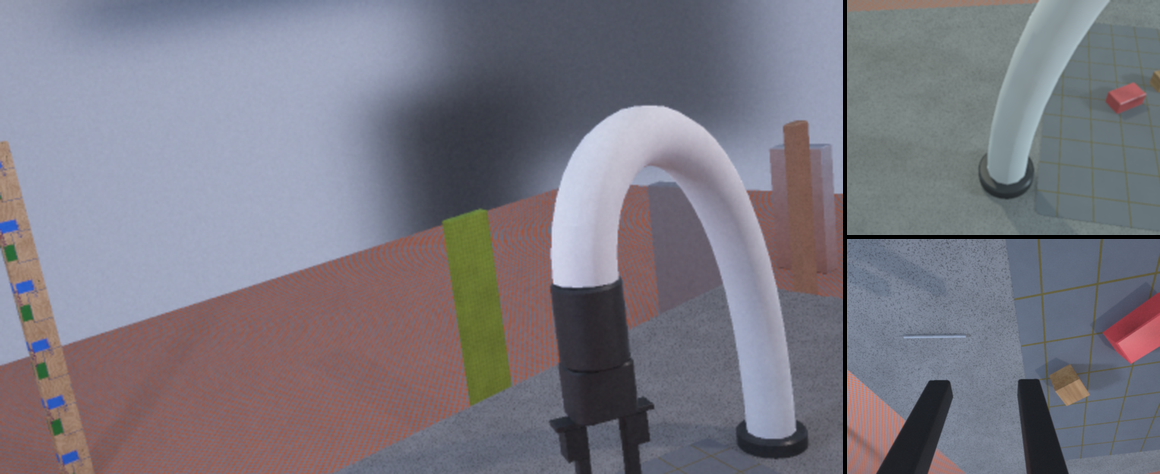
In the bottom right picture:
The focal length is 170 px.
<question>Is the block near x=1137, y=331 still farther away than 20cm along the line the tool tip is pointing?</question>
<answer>no</answer>
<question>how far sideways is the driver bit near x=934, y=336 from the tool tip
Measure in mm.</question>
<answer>65mm left</answer>
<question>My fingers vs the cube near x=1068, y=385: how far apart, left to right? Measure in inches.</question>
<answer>3.4in right</answer>
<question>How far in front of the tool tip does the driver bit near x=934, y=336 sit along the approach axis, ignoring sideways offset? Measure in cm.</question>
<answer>10.3cm</answer>
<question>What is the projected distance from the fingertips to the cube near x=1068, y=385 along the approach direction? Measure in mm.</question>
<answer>74mm</answer>
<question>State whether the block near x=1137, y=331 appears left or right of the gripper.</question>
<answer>right</answer>
